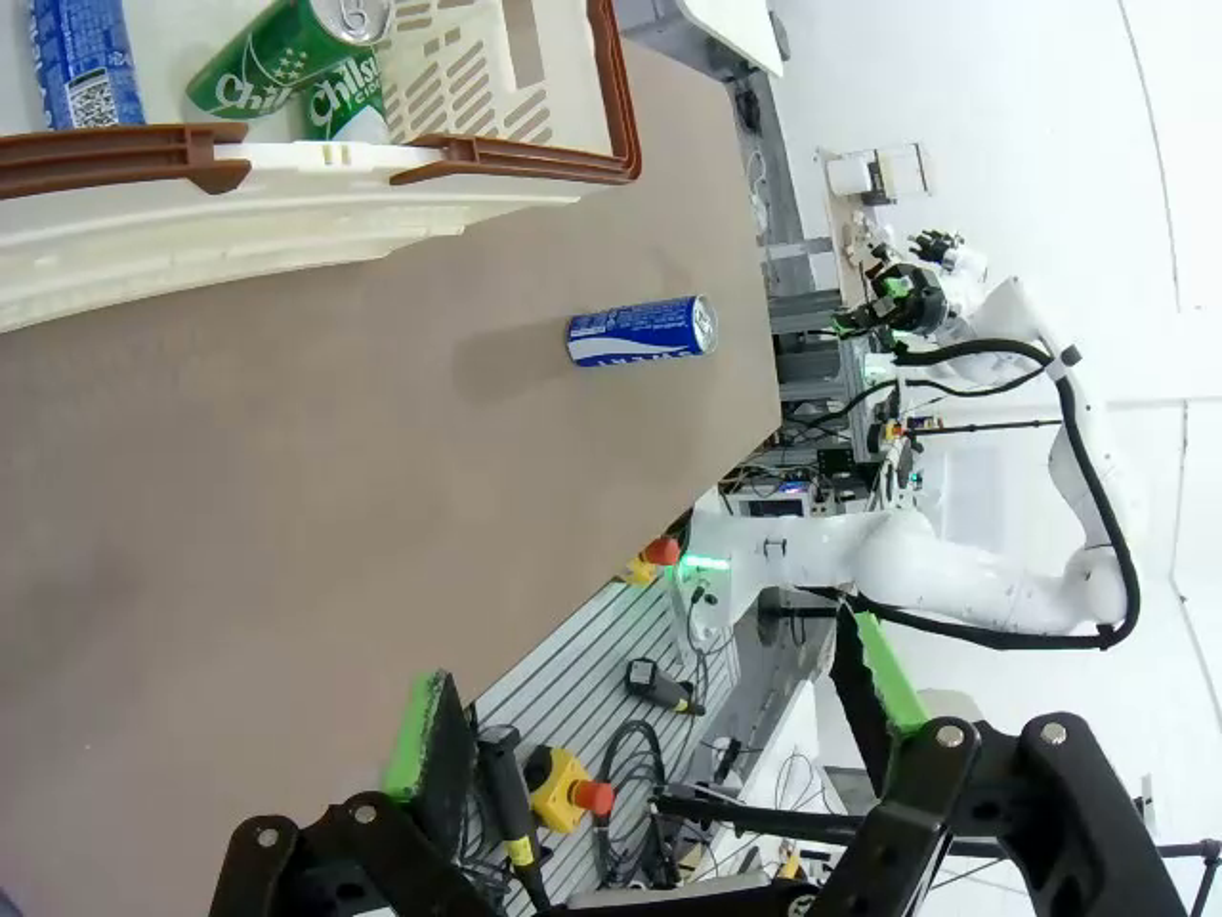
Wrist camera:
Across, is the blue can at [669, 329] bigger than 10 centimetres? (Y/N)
N
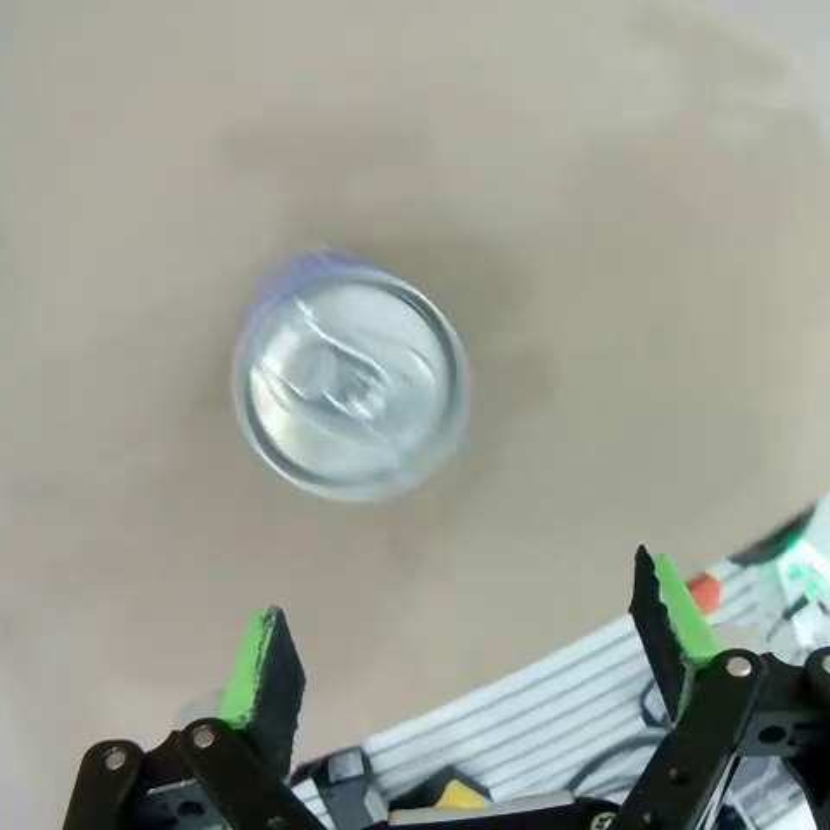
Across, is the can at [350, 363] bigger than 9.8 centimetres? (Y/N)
N
